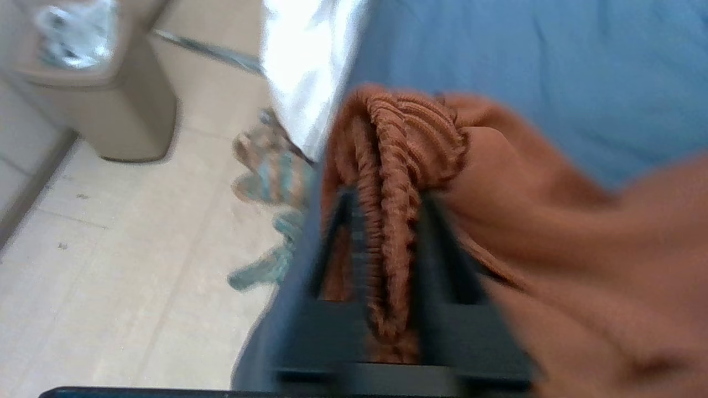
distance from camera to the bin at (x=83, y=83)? 706 mm
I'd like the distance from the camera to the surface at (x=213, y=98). 1034 mm
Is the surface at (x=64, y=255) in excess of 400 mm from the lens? Yes
